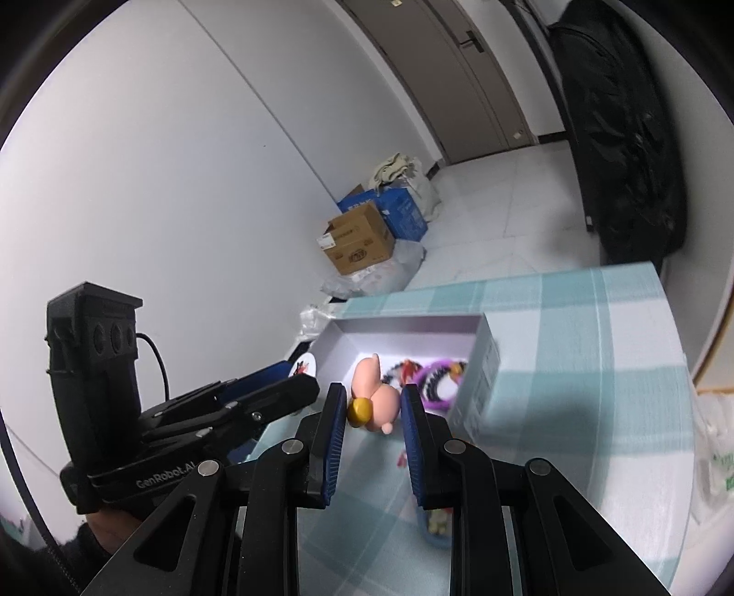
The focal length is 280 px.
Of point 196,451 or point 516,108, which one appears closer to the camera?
point 196,451

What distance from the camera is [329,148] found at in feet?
4.337

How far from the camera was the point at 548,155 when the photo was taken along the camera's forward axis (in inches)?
57.04

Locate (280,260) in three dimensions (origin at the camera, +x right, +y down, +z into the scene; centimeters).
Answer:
(-38.8, -24.3, 112.1)

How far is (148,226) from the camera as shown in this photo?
69.9 cm

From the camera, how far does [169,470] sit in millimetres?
78

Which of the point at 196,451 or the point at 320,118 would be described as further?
the point at 320,118

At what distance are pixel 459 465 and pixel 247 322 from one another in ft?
3.523

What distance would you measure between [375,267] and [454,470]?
1.137 meters

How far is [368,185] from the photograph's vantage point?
1539 mm

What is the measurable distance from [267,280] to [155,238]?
49.0 centimetres

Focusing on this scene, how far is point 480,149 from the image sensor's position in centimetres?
197.2

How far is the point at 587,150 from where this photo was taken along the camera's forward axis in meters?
0.275

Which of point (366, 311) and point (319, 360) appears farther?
point (366, 311)

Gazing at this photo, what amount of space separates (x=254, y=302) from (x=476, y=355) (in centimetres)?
100.8

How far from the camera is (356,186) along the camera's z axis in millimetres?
1471

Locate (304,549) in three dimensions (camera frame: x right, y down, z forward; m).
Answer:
(-0.062, 0.206, 0.183)
